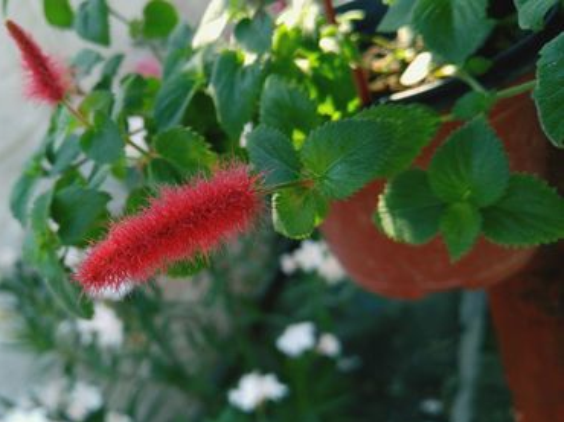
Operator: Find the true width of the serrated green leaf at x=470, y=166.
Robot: about 27 millimeters
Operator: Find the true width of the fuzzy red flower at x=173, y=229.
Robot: about 20 millimeters
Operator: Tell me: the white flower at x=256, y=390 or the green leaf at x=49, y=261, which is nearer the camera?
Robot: the green leaf
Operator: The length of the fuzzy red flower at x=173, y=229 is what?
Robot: about 61 millimeters
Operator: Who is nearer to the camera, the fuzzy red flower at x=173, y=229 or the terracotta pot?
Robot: the fuzzy red flower
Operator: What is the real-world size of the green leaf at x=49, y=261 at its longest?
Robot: about 47 millimeters
